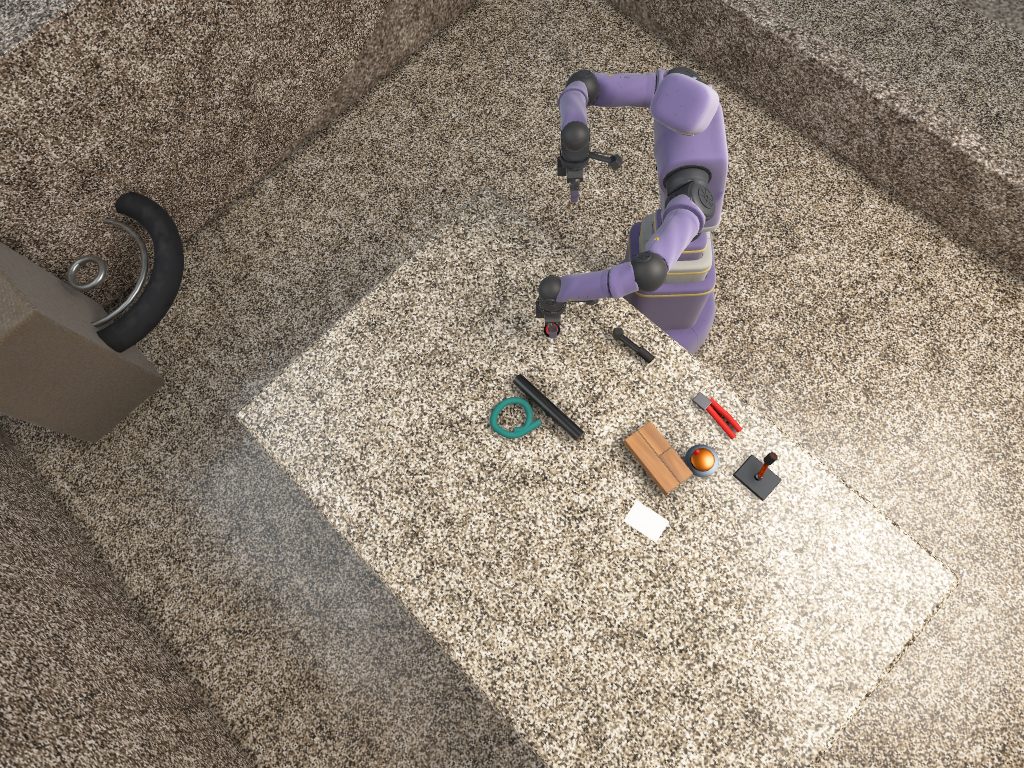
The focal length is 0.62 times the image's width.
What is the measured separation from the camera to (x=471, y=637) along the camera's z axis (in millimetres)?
1488

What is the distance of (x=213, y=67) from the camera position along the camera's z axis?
2.335m

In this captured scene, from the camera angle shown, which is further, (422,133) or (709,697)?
(422,133)

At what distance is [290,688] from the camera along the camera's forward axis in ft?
7.252

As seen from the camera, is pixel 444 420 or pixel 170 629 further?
pixel 170 629

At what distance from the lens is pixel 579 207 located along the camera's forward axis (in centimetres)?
270.4

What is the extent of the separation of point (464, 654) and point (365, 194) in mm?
2020

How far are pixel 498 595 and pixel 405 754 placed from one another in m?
1.000

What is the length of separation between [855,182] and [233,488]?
2.752m

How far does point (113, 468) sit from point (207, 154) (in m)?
1.281

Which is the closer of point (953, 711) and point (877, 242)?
point (953, 711)

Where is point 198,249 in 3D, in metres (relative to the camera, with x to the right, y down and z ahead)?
(-1.343, -0.576, 2.770)

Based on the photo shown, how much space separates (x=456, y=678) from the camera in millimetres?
2184

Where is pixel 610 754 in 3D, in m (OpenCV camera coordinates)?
(0.213, 0.800, 1.396)

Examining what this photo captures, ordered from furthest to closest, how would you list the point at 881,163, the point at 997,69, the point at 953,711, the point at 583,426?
the point at 997,69
the point at 881,163
the point at 953,711
the point at 583,426

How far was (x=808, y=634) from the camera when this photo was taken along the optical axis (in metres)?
1.441

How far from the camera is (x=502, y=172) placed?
2.782 m

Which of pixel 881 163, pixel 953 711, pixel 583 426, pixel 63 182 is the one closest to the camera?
pixel 583 426

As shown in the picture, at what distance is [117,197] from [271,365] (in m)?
0.820

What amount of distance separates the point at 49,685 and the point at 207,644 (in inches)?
23.91

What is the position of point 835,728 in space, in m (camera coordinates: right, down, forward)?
(0.691, 0.736, 1.382)

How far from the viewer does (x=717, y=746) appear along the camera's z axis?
1387 millimetres

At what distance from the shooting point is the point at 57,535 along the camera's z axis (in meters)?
2.287
